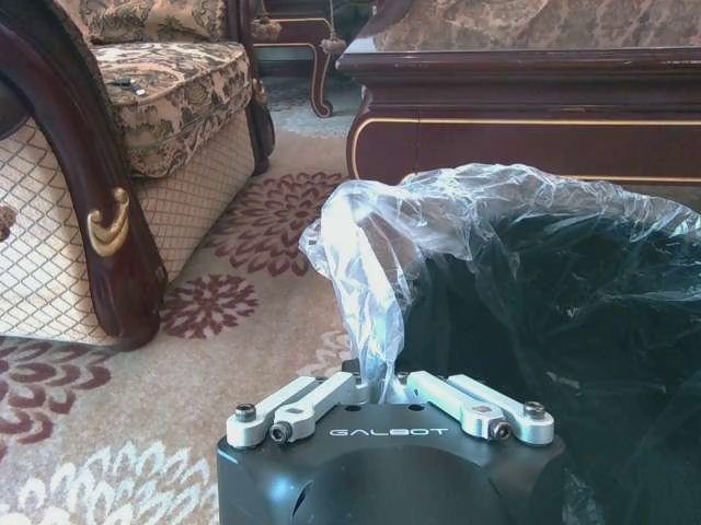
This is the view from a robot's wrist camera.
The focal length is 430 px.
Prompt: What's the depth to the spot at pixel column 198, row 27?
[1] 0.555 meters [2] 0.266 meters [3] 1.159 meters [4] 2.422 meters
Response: 3

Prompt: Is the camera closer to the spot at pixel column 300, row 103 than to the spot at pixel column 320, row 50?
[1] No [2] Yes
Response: 1

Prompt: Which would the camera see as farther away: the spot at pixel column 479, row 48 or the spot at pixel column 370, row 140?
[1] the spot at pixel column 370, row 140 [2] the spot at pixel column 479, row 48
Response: 1

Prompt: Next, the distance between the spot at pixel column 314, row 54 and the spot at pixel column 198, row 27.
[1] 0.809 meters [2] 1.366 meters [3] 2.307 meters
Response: 1

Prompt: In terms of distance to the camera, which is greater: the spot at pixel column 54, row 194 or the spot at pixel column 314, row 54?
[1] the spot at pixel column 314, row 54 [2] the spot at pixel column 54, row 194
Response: 1

